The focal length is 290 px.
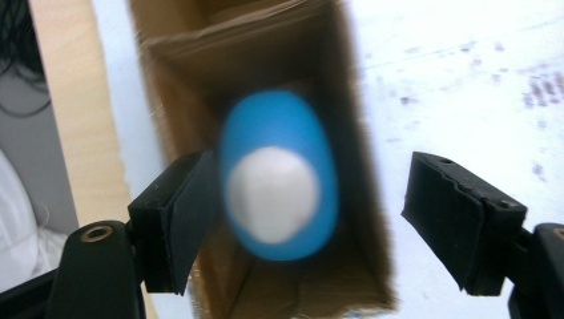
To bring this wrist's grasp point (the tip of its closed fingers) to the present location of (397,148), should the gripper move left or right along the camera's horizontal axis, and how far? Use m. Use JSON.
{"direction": "right", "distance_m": 0.105}

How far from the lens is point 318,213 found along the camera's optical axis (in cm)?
14.4

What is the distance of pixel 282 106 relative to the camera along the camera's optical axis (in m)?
0.154

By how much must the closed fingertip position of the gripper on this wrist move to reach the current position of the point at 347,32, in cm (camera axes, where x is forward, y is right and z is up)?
(1.9, 2.0, 6.6)

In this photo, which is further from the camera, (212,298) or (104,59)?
(104,59)

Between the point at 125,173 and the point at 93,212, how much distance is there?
2.59 inches

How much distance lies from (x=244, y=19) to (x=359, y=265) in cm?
15.2

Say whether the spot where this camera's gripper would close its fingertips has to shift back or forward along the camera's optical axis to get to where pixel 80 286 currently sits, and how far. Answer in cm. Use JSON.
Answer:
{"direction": "back", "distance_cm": 6.2}

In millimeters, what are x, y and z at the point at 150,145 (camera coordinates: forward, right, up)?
(318, -145, 16)

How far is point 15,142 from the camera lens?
108.9 centimetres

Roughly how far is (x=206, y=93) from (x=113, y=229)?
0.157 m

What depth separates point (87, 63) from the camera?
0.332m

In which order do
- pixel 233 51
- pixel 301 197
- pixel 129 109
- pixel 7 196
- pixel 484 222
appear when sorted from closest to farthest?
pixel 484 222
pixel 301 197
pixel 233 51
pixel 129 109
pixel 7 196

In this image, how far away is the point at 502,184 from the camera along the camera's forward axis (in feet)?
0.922

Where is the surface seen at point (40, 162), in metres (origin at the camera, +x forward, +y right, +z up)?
(1.078, -0.910, -0.011)

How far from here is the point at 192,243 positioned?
3.28 inches

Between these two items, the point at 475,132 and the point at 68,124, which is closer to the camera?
the point at 475,132

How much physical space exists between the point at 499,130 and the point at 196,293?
0.305 meters

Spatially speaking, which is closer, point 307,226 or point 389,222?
point 307,226

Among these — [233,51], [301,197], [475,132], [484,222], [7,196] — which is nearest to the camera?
[484,222]

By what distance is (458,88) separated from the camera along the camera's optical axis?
0.283 meters

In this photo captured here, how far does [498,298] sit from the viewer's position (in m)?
0.283

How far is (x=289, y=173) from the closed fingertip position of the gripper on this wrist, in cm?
2.7

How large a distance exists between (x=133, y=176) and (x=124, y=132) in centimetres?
5.0

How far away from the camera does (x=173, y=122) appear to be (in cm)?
15.4

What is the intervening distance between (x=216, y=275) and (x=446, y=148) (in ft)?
0.808

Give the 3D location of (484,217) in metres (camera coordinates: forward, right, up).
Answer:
(0.068, 0.048, -0.014)
